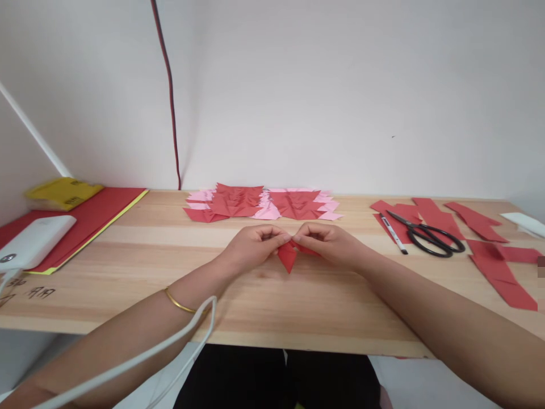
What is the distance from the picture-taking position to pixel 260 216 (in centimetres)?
41.3

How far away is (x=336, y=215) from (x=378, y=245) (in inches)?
4.43

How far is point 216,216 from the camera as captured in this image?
409 mm

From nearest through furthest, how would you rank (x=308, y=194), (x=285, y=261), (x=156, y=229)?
(x=285, y=261)
(x=156, y=229)
(x=308, y=194)

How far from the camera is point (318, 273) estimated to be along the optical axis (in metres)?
0.31

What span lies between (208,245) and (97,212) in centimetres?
32.3

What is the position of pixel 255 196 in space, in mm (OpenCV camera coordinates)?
(-44, -26, 449)

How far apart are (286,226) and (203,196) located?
0.785ft

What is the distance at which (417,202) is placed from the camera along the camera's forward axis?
47.5 cm

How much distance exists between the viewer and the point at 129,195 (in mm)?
482

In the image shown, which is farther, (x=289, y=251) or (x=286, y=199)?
(x=286, y=199)

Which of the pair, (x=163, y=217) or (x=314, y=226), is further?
(x=163, y=217)

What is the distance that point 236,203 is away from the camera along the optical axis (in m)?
0.42

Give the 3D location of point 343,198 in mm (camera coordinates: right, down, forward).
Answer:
(184, -19, 474)

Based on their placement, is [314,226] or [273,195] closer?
[314,226]

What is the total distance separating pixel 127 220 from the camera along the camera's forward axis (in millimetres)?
401

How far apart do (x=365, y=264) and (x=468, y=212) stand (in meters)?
0.40

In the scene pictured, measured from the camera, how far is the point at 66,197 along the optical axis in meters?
0.43

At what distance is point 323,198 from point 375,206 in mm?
126

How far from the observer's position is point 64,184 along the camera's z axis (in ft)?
1.45

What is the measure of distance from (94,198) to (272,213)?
48.2 centimetres

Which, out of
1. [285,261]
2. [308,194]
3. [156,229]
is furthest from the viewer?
[308,194]

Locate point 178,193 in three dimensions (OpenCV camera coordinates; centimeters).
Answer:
(-26.5, -4.1, 49.4)
